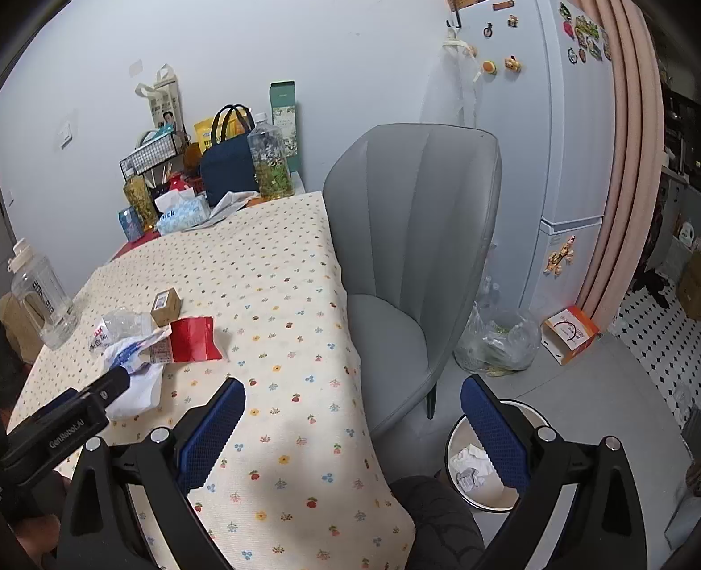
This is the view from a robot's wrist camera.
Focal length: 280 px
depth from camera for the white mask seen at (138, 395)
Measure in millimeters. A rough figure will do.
178 mm
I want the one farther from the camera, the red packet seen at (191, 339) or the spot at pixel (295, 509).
the red packet seen at (191, 339)
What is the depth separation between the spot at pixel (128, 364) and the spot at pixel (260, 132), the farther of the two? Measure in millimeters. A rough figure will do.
357 mm
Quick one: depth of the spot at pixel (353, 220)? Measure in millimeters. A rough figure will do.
693 mm
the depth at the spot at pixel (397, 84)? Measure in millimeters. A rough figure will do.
873 mm
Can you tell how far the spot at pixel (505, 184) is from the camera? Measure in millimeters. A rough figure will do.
874 mm
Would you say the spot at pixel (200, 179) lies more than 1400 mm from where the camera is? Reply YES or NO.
NO
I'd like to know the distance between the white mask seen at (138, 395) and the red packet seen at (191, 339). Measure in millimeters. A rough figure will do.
84 mm
